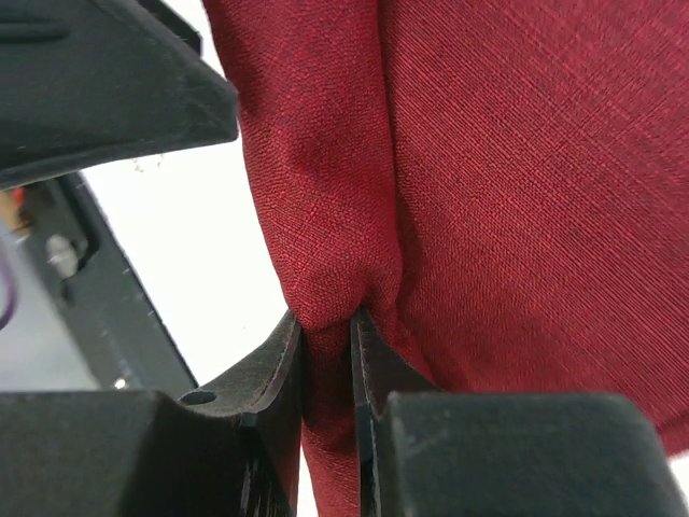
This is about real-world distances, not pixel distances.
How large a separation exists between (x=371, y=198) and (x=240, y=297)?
10.9 cm

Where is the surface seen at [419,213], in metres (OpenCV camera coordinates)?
(0.023, -0.015, 0.136)

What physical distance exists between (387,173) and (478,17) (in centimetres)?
4.8

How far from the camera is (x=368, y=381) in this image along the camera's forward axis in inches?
3.23

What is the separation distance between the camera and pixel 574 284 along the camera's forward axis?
12.0 cm

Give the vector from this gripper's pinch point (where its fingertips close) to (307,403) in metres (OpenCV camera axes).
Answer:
(-0.006, 0.022, -0.026)

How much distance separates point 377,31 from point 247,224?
0.100 m

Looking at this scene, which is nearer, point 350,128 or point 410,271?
point 350,128

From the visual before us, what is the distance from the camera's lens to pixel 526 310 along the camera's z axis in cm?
12.9

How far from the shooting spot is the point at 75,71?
72 mm

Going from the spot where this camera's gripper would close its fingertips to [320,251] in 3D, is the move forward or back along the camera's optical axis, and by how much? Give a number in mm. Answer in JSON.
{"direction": "back", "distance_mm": 33}

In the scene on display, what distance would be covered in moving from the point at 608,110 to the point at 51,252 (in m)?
0.335

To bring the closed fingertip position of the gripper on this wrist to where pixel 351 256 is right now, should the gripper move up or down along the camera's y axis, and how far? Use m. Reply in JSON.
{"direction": "up", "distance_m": 0.021}

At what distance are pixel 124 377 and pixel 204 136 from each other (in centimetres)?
27.5

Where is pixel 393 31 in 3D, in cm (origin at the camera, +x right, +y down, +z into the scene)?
(1.3, -6.6, 12.2)

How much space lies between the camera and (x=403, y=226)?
0.460 feet

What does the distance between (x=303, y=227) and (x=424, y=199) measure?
0.042m

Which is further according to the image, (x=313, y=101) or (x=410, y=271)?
(x=410, y=271)

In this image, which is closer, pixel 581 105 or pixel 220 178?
pixel 581 105

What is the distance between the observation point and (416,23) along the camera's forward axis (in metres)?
0.119

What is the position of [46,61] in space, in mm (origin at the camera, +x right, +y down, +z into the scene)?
(-50, -33, 70)

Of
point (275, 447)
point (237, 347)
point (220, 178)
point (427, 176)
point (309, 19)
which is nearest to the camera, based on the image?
point (275, 447)

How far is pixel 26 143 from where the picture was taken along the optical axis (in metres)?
0.075

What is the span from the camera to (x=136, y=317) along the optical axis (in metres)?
0.270

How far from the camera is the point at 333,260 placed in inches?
4.62

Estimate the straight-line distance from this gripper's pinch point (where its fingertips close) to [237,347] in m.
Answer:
0.092

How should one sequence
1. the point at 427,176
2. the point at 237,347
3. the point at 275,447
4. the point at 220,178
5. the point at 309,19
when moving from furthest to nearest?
1. the point at 237,347
2. the point at 220,178
3. the point at 427,176
4. the point at 309,19
5. the point at 275,447
